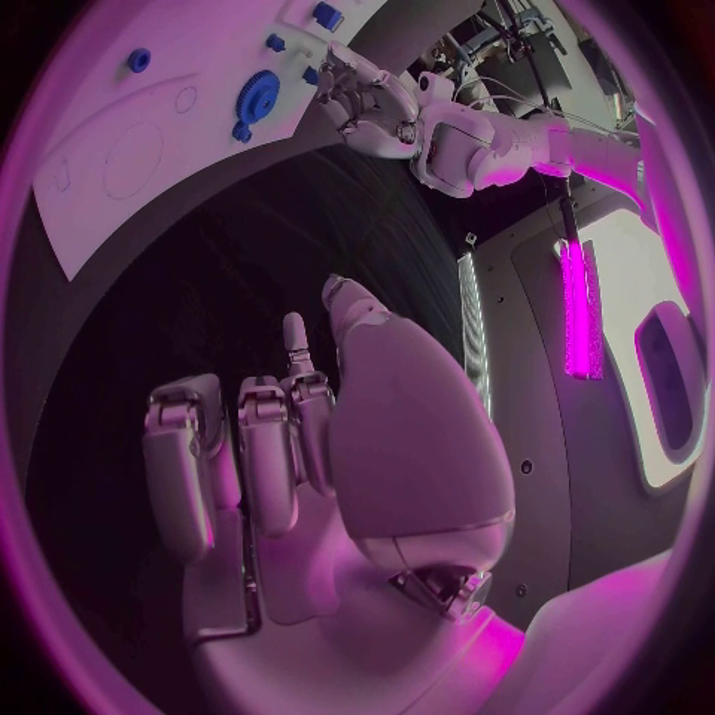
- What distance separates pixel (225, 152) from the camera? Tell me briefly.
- The depth is 189 mm.
